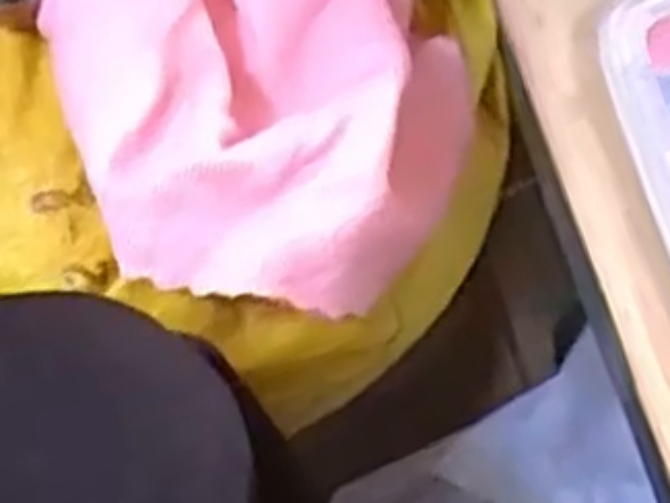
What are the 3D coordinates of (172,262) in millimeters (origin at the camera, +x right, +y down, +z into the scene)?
(-55, 4, 424)

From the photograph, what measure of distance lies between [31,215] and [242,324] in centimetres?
8.3

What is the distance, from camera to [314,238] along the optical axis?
41.3cm

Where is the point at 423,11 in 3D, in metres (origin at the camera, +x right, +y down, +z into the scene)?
(0.036, -0.097, 0.512)

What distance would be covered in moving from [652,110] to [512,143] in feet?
0.430

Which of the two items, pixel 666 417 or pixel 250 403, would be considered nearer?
pixel 666 417

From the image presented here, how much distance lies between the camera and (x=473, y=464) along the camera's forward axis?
0.522 metres

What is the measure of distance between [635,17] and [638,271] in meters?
0.100

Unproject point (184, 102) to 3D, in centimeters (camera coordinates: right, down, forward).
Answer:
(-5.2, -5.2, 43.2)

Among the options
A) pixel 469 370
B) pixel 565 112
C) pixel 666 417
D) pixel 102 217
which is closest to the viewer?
pixel 666 417

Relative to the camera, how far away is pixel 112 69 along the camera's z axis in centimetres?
44.5

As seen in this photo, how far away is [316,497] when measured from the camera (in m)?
0.524

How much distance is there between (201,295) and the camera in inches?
16.70

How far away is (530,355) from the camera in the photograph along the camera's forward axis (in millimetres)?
588

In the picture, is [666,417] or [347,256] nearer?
[666,417]

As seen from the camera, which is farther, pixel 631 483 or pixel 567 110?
pixel 631 483

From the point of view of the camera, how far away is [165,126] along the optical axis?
42.8 centimetres

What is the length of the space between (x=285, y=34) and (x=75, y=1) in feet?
0.256

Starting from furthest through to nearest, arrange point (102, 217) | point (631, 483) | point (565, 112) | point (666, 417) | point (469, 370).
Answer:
point (469, 370) > point (631, 483) > point (102, 217) > point (565, 112) > point (666, 417)

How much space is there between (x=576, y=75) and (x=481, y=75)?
11.6cm

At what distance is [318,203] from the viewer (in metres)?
0.414

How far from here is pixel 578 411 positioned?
1.695 ft

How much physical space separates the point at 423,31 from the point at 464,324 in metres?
0.144
